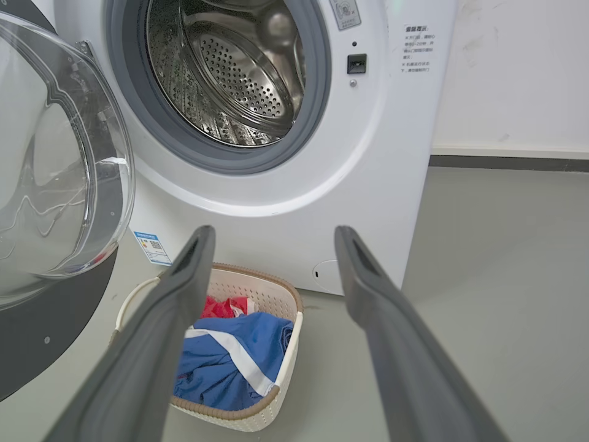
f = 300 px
In this photo, of point 170,345 and point 225,246, the more distant one is point 225,246.
As far as I can tell, point 489,310 is 633 millimetres from the camera.
Seen from the camera, point 308,158 lies at a depth of 467 millimetres.
The distance from point 221,47 to point 516,418 is 954 millimetres.
In this image, the depth of point 450,302 is roughly 654 millimetres.
